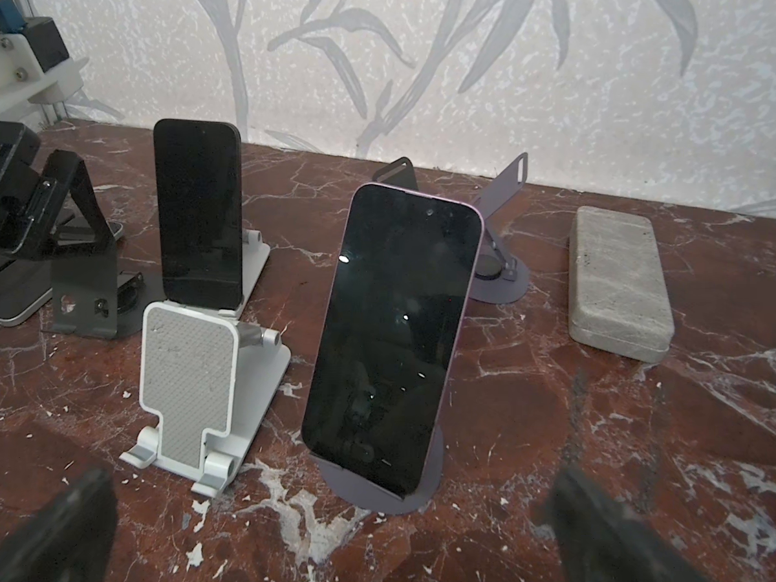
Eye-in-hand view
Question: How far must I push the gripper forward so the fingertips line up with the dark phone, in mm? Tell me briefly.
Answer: Roughly 120 millimetres ahead of the tips.

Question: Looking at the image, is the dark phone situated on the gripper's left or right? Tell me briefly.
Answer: From what I can see, right.

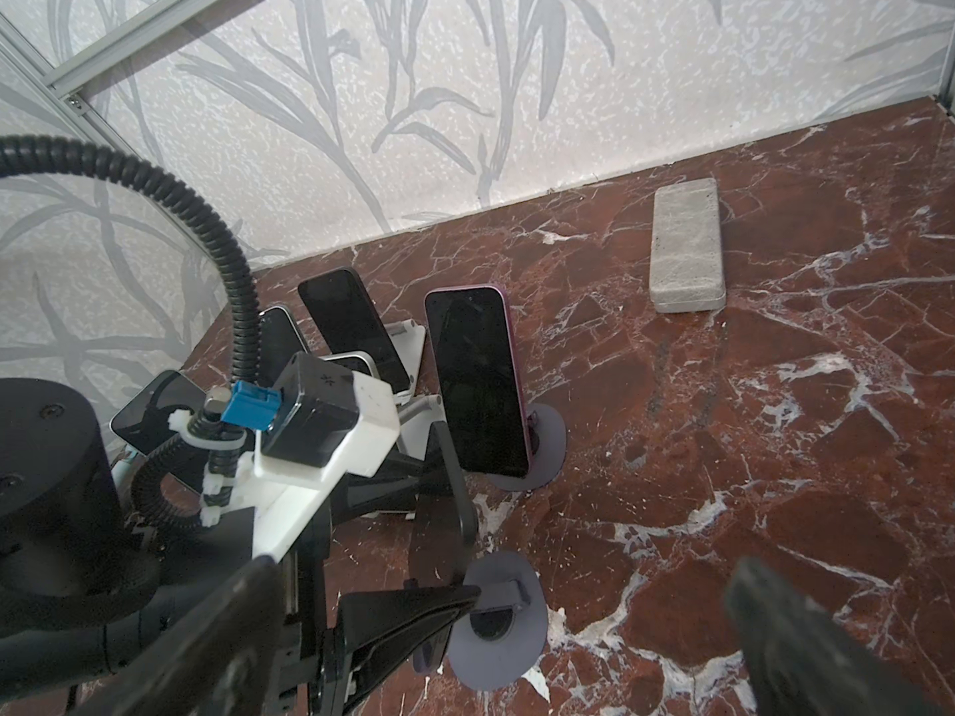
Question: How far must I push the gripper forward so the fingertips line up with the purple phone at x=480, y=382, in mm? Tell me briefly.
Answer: Roughly 229 millimetres ahead of the tips.

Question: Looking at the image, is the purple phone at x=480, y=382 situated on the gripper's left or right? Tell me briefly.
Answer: From what I can see, left.

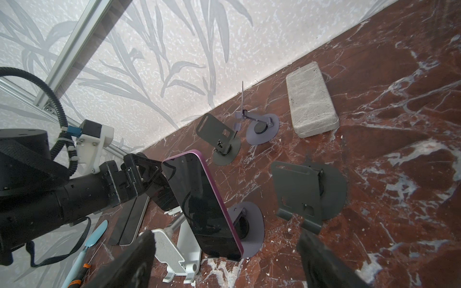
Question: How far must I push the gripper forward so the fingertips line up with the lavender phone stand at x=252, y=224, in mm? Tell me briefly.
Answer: Roughly 122 millimetres ahead of the tips.

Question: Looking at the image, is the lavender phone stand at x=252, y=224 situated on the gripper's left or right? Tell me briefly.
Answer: From what I can see, right.

